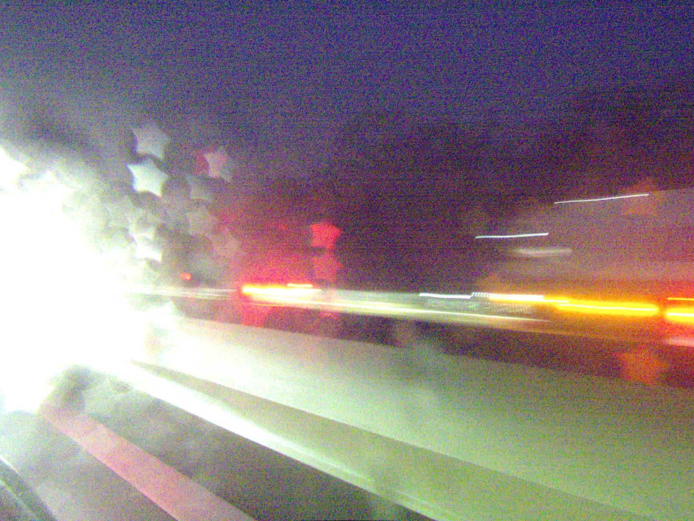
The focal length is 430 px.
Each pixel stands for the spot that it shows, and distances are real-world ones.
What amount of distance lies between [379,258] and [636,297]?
40.2m

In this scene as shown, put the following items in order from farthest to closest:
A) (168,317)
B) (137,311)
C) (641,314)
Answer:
1. (641,314)
2. (137,311)
3. (168,317)

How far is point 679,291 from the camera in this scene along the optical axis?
1169 cm

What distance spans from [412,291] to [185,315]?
29710 mm

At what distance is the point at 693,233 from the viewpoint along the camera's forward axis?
11577mm

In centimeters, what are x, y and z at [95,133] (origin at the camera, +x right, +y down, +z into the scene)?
(-83, -41, 143)

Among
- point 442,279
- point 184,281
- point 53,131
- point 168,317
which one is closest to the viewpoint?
point 53,131

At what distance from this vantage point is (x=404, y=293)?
37.5 meters

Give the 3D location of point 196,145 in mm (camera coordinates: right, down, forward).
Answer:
(-602, -445, 1732)

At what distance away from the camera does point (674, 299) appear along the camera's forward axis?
11.8 m

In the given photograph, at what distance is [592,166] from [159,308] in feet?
106

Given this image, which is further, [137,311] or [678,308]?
[678,308]

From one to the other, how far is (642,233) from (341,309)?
1064 centimetres

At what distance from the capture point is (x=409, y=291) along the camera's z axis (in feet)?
122

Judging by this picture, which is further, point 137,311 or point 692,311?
point 692,311

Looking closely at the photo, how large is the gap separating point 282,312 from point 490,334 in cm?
897

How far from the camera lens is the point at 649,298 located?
12217mm

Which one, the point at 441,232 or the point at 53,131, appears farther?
the point at 441,232

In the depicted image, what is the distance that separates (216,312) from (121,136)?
7.34 meters

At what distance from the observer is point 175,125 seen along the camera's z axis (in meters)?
1.41

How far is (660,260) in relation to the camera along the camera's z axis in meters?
12.3

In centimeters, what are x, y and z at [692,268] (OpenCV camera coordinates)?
(928, 22, 1156)

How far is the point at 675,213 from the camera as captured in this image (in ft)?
38.9
